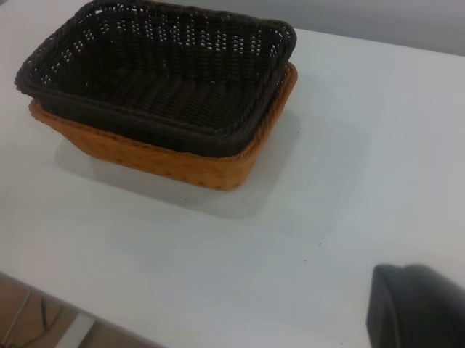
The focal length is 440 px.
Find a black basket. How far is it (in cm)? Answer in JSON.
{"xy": [167, 73], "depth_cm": 66.0}
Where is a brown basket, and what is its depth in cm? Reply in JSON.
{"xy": [174, 163], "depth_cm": 49.6}
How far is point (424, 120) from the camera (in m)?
0.599
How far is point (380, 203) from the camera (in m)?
0.517
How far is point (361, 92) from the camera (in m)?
0.648
